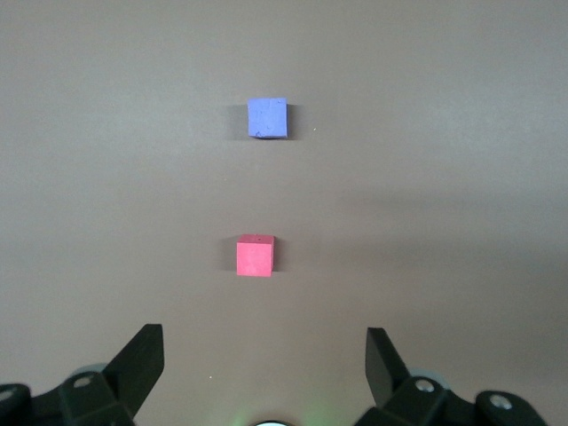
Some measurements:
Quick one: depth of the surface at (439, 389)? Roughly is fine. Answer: 10 centimetres
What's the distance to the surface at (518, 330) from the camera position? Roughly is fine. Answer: 67 centimetres
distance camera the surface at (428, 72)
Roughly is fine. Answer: 59 centimetres
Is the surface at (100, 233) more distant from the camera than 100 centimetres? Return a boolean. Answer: False
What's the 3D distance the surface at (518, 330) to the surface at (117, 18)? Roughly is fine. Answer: 94 centimetres
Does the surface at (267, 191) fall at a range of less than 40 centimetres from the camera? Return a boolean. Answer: False
